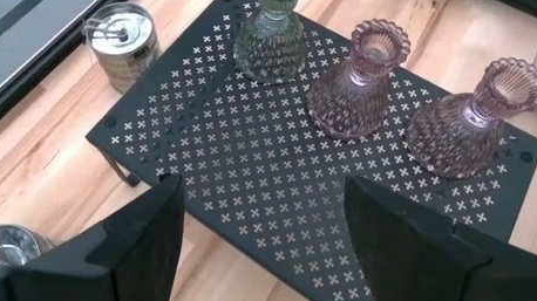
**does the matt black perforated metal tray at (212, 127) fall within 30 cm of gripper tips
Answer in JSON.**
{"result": true}

